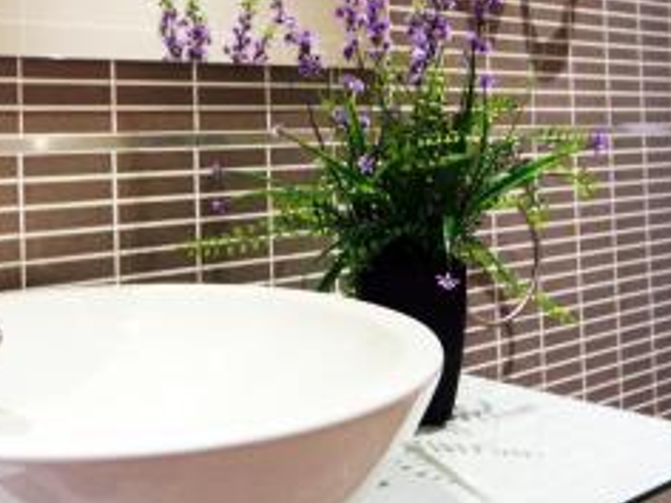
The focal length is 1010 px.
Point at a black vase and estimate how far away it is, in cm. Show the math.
Location: (427, 305)
Opposite edges: (399, 242), (450, 416)
Size in pixels = √((450 − 399)² + (416 − 242)²) = 181 px
Real size ≈ 14.1 cm
Depth = focal length × real size ÷ size in pixels = 1010 × 14.1 ÷ 181 = 78.7 cm
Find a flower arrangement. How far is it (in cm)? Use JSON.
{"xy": [396, 112], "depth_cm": 82.3}
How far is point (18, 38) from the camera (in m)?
0.807
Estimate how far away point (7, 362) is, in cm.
71.2
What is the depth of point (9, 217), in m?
0.809
